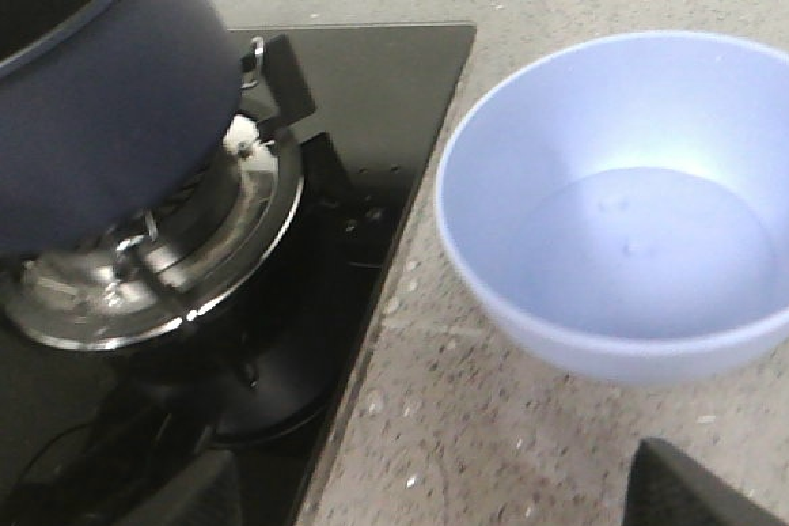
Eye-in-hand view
<question>Estimate the distance between the camera and the bowl seen at (651,204). I need it in centimetres. No need to be exact. Leave out the unit.</question>
<answer>29</answer>
<question>Give the horizontal offset in the image from the fingertips to the bowl seen at (651,204). I need it in centimetres. No need to be exact. Leave out the unit. Positive means right.</question>
<answer>10</answer>
